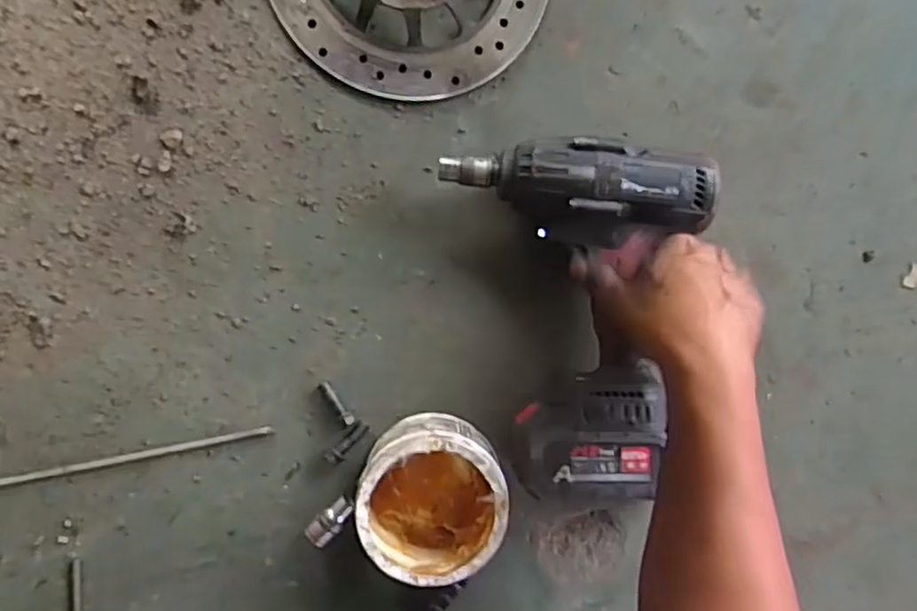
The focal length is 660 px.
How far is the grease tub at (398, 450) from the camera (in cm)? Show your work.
Opposite edges: (431, 412), (431, 589)
Physical size ≈ 12.9 cm
Size in the image = 589 - 412 = 177 px
Distance from the camera = focal length × physical size / size in the image = 660 × 12.9 / 177 = 48.1 cm
